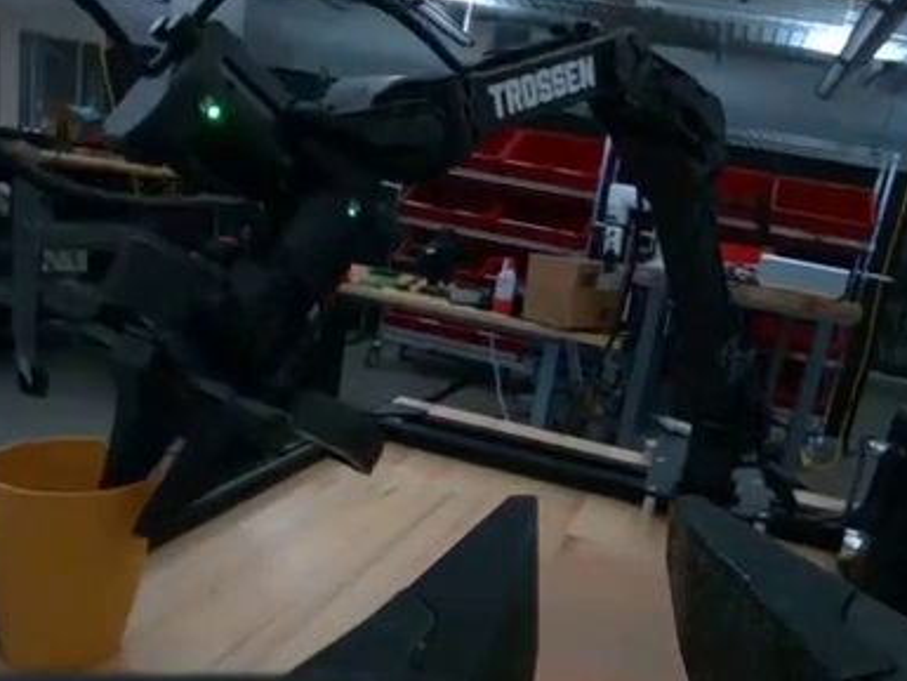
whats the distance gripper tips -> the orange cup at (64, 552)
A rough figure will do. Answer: 35 cm
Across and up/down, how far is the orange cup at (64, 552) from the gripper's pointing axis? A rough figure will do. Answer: left: 24 cm, down: 13 cm
